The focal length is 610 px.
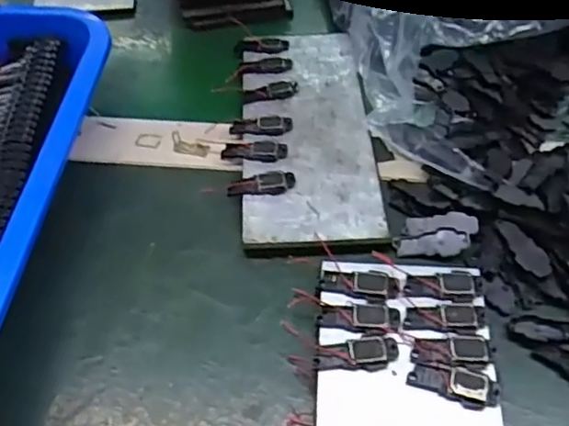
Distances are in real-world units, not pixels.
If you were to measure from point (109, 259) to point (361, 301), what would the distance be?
138 millimetres

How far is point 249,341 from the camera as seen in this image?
301mm

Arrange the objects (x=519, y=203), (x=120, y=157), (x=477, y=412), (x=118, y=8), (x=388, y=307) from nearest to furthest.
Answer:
(x=477, y=412) < (x=388, y=307) < (x=519, y=203) < (x=120, y=157) < (x=118, y=8)

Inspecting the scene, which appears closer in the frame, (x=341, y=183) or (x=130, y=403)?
(x=130, y=403)

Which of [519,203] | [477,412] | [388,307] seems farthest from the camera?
[519,203]

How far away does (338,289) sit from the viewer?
11.82 inches

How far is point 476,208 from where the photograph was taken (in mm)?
337

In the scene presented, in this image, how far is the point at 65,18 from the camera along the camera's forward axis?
0.401m

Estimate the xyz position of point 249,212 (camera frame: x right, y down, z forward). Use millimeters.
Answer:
(-20, 0, 343)

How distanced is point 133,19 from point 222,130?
16.5 cm

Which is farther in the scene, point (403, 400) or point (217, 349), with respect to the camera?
point (217, 349)

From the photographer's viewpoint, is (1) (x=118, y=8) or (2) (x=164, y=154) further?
(1) (x=118, y=8)

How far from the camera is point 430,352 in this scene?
0.913ft

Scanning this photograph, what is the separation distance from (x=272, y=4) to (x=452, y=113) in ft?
0.602

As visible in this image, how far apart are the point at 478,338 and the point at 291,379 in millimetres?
88

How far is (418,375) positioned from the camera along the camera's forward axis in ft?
0.894

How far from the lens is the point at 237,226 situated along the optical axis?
343mm

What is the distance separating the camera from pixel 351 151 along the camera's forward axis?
374 mm

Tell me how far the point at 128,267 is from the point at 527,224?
0.218 meters

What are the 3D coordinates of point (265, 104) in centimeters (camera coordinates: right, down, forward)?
(-1.3, -7.2, 40.5)

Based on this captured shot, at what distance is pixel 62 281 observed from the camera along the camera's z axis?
1.057ft

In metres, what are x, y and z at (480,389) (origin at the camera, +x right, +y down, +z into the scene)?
(0.085, 0.077, 0.264)

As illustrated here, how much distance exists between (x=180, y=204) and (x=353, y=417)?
0.522ft
